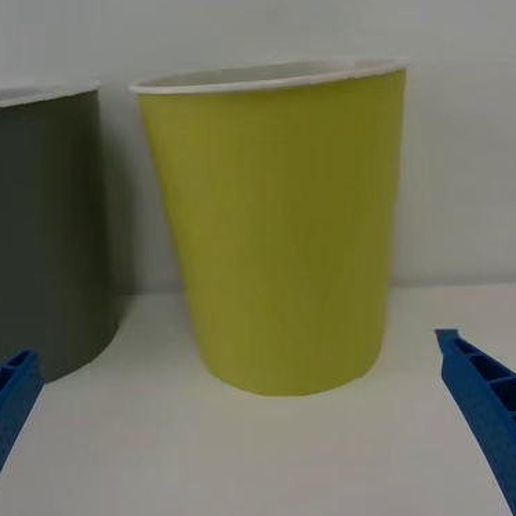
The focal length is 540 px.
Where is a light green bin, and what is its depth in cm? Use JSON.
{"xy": [273, 231], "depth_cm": 35.0}
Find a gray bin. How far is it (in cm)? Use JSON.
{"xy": [6, 231], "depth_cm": 39.0}
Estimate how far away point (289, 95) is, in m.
0.313
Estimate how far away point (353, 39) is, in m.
0.473
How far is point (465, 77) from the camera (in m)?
0.475
